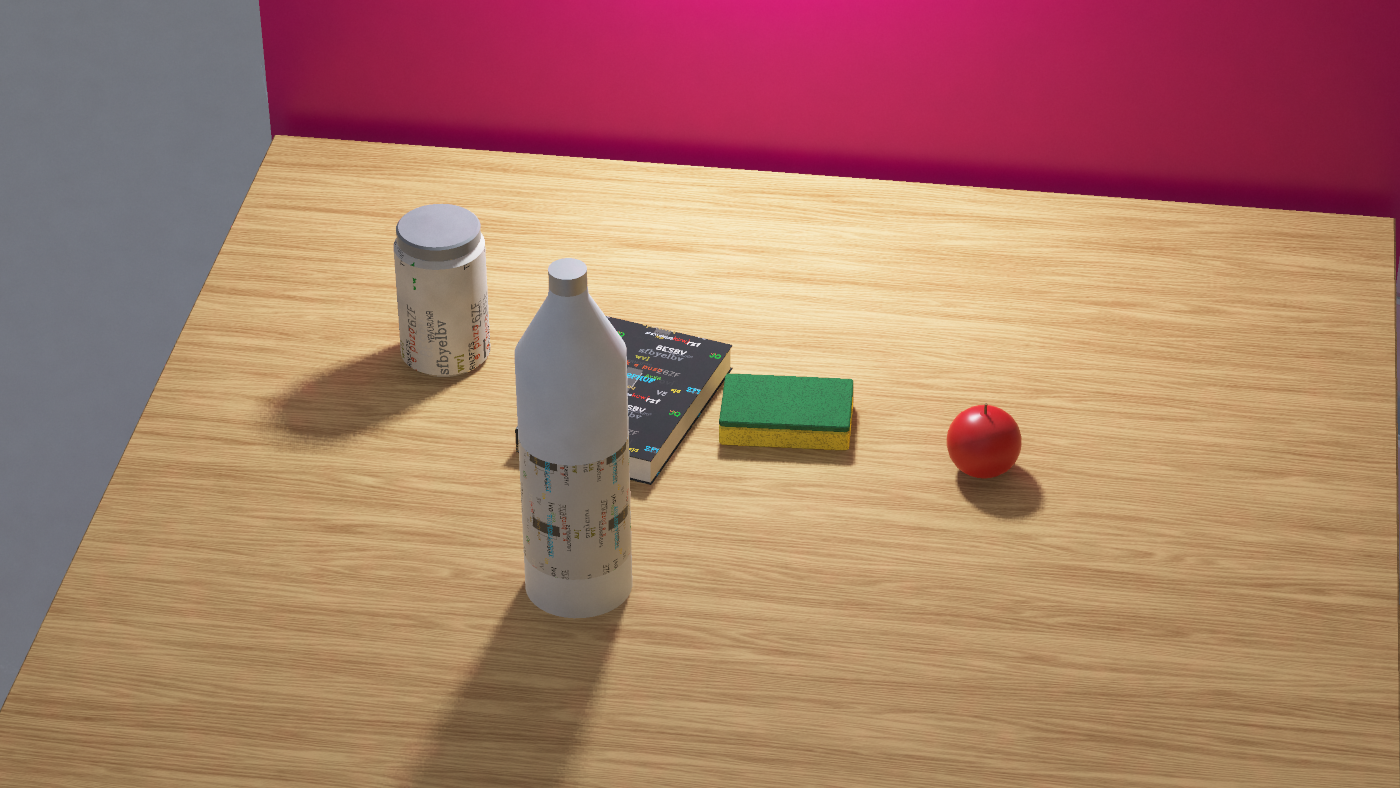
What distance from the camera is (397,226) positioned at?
3092 millimetres

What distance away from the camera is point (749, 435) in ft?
10.000

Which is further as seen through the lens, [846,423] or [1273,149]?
[1273,149]

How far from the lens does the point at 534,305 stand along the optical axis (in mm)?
3235

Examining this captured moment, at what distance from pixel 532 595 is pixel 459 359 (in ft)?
1.065

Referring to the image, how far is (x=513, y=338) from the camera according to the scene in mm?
3193

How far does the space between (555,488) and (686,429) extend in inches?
11.79

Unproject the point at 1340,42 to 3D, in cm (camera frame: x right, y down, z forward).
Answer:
(59.2, -32.5, 327.0)

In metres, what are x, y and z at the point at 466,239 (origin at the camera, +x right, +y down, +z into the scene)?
(-0.203, -0.134, 3.073)

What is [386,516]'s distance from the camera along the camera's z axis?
117.37 inches

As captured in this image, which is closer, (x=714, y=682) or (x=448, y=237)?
(x=714, y=682)

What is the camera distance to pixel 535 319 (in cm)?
274.8

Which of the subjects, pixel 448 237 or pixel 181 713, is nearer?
pixel 181 713

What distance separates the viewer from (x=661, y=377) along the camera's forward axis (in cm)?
309.7

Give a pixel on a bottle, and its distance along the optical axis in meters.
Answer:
[574, 452], 2.772 meters

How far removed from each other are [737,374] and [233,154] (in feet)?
6.565

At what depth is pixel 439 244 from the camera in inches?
120.74

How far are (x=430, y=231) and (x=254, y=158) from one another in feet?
6.260
